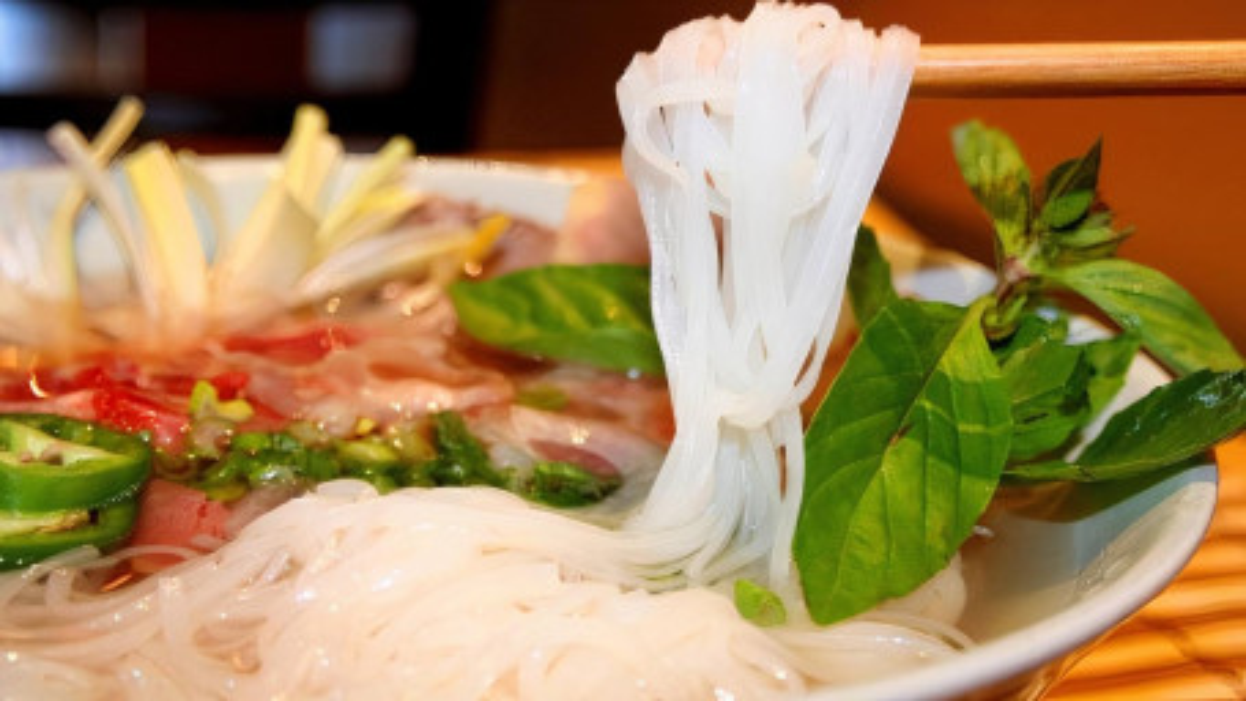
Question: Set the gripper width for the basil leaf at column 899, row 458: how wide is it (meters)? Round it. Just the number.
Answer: 0.03

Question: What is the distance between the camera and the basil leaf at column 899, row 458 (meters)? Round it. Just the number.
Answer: 0.35

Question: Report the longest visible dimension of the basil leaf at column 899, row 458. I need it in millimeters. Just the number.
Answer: 55

